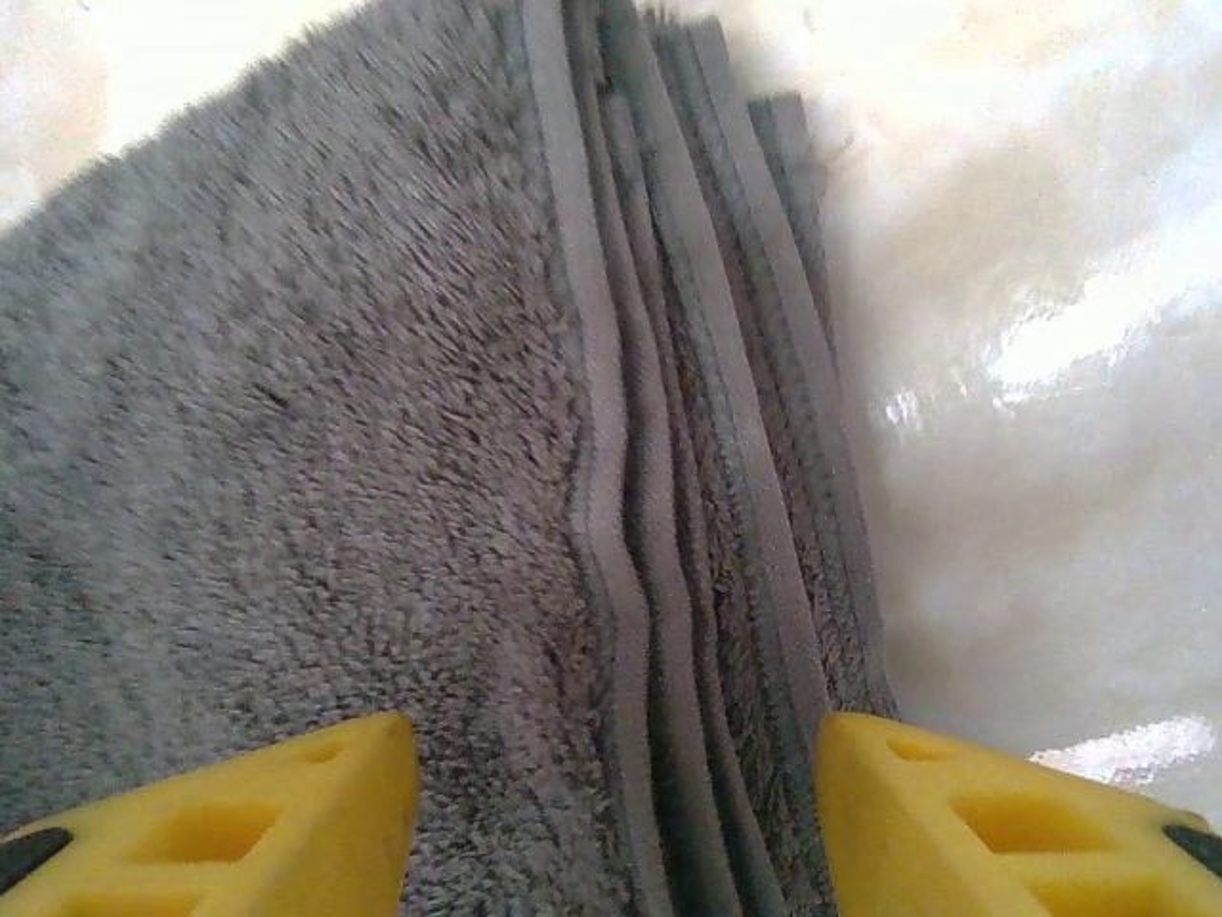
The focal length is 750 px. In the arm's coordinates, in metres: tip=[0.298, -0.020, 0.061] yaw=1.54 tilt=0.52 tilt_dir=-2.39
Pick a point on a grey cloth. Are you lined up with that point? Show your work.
Grey cloth: at (422, 390)
Going straight down, the gripper lands at: (648, 712)
Error right in the picture ≈ -0.032 m
Error up in the picture ≈ 0.045 m
Picture right, in the arm's axes = (cos(yaw), sin(yaw)) = (cos(1.54), sin(1.54)) = (0.031, 1.000)
Picture up, in the arm's axes = (-sin(yaw), cos(yaw)) = (-1.000, 0.031)
Move = error right × picture right + error up × picture up = -0.032 × (0.031, 1.000) + 0.045 × (-1.000, 0.031) = (-0.046, -0.031) m
Target = tip + move = (0.298, -0.020) + (-0.046, -0.031) = (0.252, -0.051) m
Distance to move = √((-0.046)² + (-0.031)²) = 0.055 m
Lined up (within 0.02 m)? 0.055 ≥ 0.02, so no
